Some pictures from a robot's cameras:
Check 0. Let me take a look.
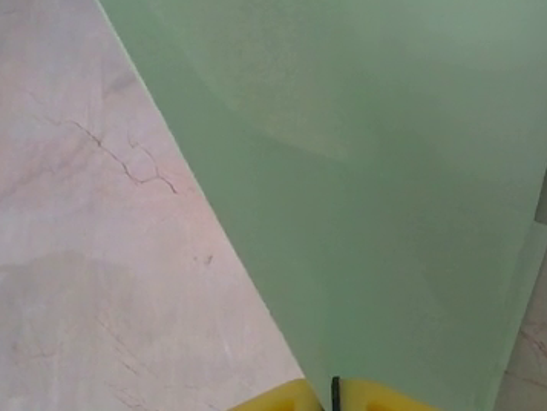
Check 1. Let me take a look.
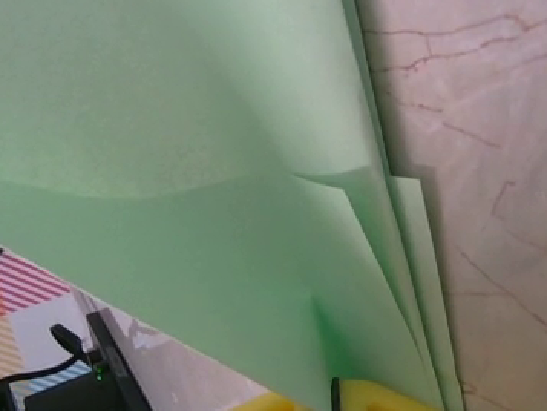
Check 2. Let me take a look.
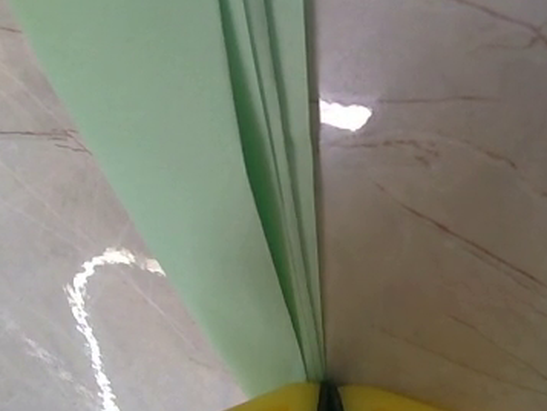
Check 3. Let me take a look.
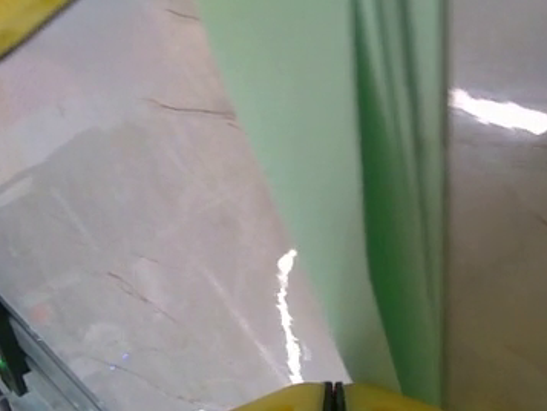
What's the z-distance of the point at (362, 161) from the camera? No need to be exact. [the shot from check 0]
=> It's roughly 119 mm from the lens.
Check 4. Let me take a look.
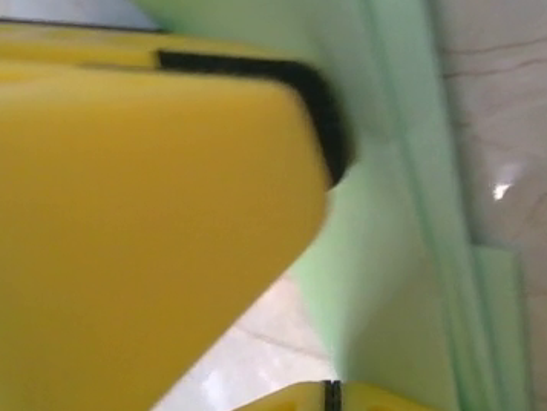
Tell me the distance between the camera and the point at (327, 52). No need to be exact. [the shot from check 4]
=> It's roughly 76 mm from the lens.
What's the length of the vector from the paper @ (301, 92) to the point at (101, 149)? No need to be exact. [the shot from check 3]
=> Roughly 76 mm.
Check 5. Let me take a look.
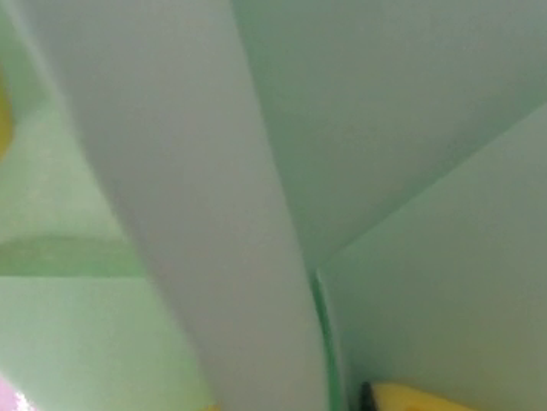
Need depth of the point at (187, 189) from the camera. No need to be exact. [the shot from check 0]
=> 182 mm, roughly.
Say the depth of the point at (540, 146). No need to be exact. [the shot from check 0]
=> Depth: 106 mm.
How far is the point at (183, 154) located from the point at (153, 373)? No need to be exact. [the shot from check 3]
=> I'd say 97 mm.
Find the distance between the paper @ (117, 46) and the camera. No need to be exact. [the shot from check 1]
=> It's roughly 80 mm from the lens.
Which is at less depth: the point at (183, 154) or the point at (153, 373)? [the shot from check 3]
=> It looks like the point at (183, 154) is nearer.
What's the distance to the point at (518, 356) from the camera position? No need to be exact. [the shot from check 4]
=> About 72 mm.
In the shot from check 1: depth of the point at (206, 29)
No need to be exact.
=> Roughly 78 mm from the viewpoint.
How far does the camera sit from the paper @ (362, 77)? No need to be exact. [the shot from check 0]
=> I'd say 122 mm.
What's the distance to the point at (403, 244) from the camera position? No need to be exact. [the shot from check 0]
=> 116 mm, roughly.
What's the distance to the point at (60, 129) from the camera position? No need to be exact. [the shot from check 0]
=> It's about 245 mm away.
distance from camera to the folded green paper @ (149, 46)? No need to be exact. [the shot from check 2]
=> About 73 mm from the camera.
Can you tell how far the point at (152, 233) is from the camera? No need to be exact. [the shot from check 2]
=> 91 mm or so.
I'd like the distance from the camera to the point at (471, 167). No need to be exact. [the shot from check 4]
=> It's about 67 mm away.
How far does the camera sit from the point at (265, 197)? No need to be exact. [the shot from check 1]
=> The camera is 80 mm from the point at (265, 197).
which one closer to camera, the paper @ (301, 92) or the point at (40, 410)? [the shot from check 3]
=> The nearer one is the paper @ (301, 92).
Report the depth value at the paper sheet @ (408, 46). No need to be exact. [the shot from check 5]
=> Maybe 74 mm.
